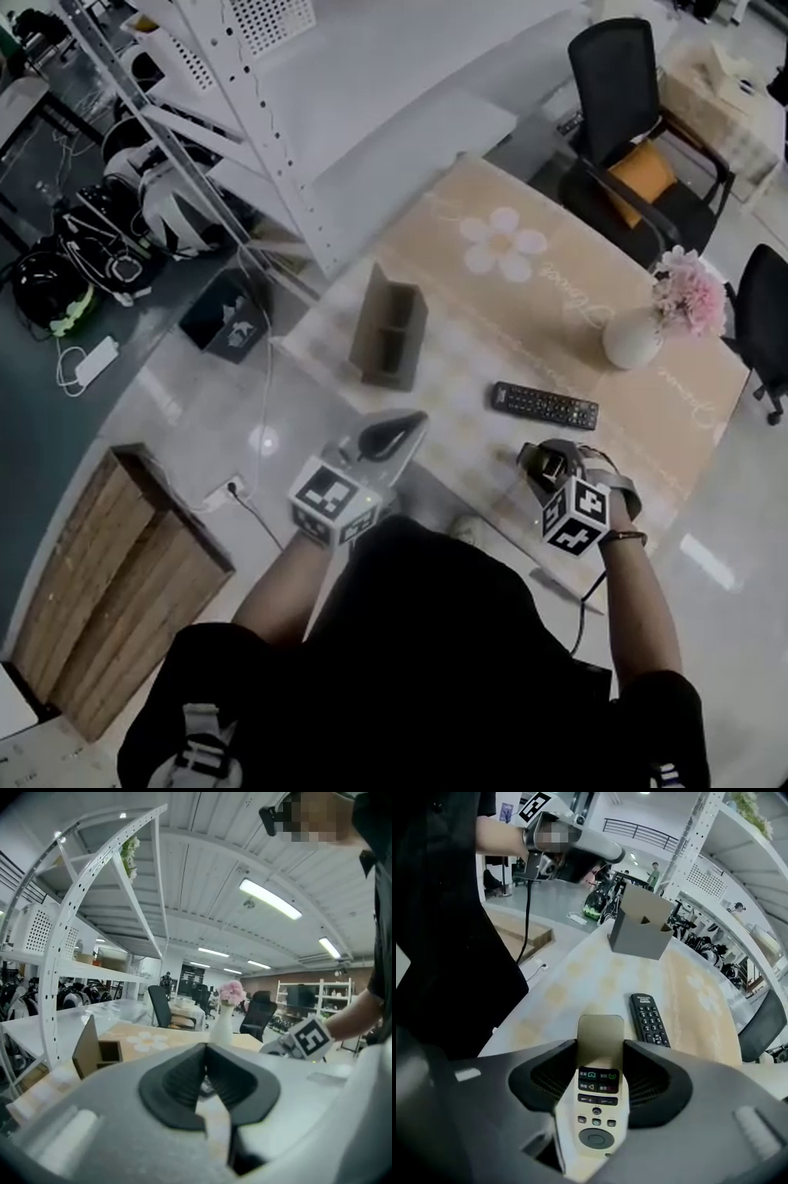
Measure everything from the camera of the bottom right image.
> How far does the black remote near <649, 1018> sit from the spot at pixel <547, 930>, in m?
About 1.504 m apart.
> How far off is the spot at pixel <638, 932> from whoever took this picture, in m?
Somewhere near 0.259 m.
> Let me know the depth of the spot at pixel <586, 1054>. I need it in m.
It's 0.087 m away.
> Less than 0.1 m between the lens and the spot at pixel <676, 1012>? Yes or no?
No
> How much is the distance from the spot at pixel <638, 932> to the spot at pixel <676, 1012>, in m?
Roughly 0.213 m in a straight line.
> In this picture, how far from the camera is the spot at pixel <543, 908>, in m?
Its depth is about 1.539 m.
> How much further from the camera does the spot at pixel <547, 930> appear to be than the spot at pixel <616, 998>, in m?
It's 1.101 m deeper.
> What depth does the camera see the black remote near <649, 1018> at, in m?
Close to 0.167 m.
